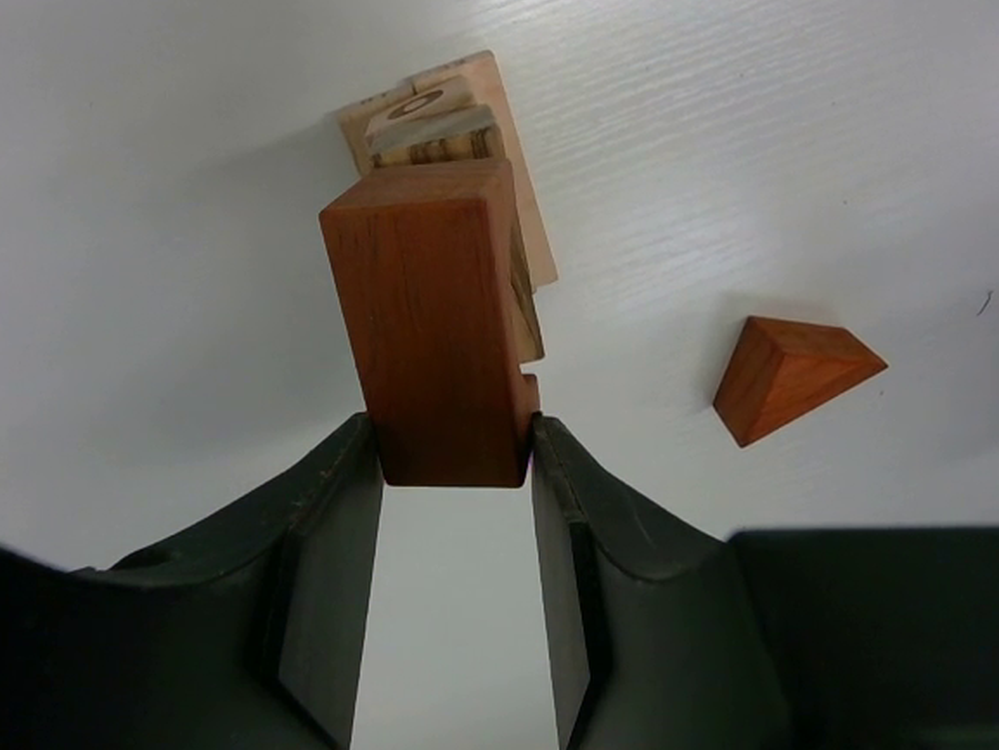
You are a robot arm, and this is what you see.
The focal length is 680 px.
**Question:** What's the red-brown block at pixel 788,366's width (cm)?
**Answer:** 3.8 centimetres

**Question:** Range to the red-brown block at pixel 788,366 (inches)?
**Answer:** 9.2 inches

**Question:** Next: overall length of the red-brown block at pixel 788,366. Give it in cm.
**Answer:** 5.4 centimetres

